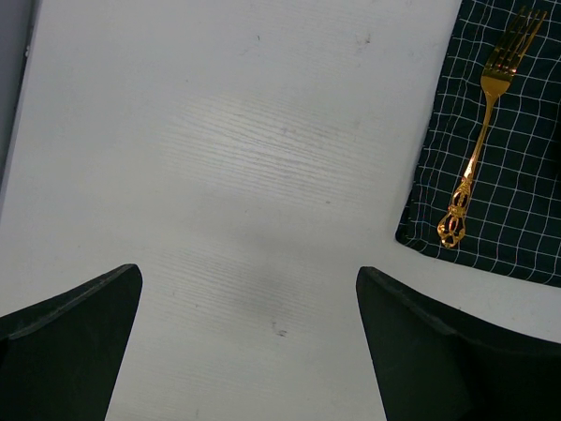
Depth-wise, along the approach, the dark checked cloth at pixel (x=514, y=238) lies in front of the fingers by 4.8 in.
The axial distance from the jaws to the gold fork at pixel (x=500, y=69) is 8.8 in.
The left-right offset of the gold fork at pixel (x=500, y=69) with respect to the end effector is 8.3 in to the right.
